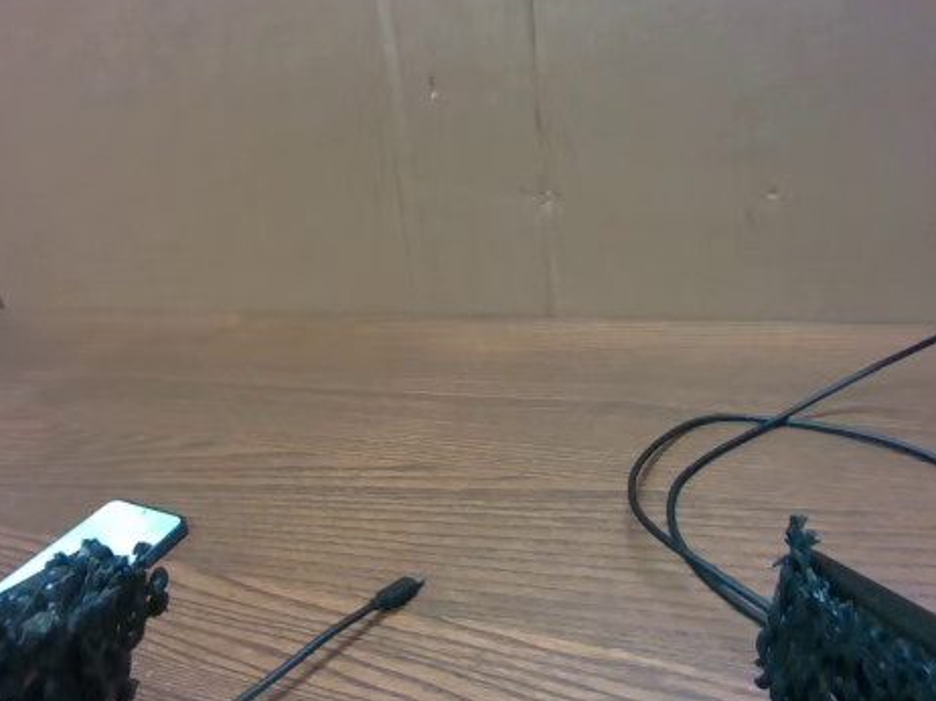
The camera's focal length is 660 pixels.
Query: The gripper must shift which way to line up with the smartphone seen at column 128, row 523, left or right?
Result: Left.
Query: How far forward, along the gripper's axis, is the smartphone seen at column 128, row 523 from the tips of the jaws? Roughly is fine.
Result: About 268 millimetres.
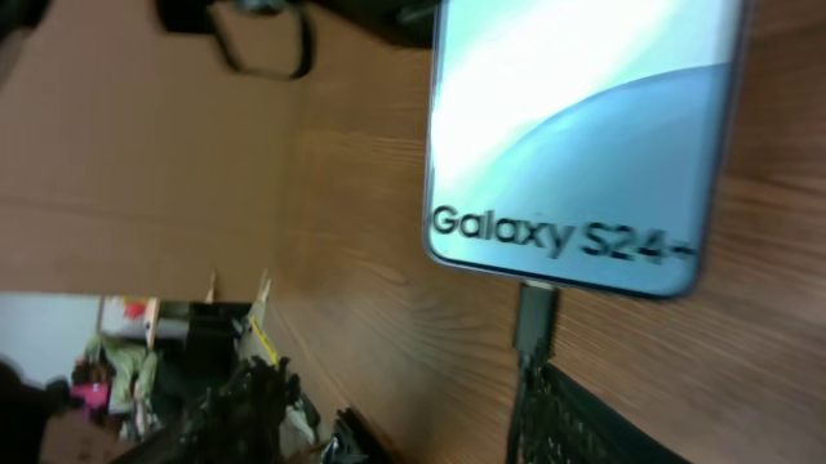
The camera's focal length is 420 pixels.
Query: The gripper must shift which way to line up with the smartphone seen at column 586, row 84, left or right?
Result: Right.
Query: How far forward, along the gripper's axis, is the smartphone from the tips of the jaws? Roughly is fine.
Result: About 47 millimetres.
